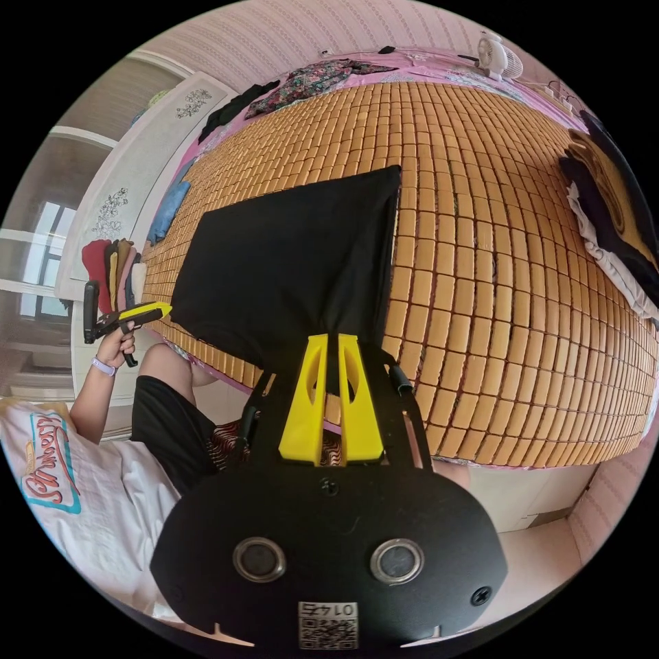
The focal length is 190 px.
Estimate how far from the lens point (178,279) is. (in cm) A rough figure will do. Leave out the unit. 37
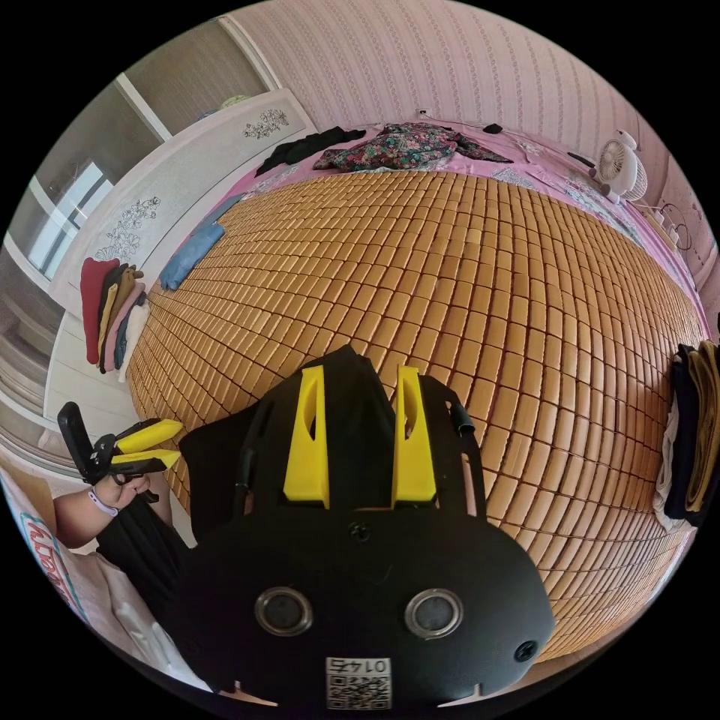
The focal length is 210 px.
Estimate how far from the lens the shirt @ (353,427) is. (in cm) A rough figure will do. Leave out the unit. 20
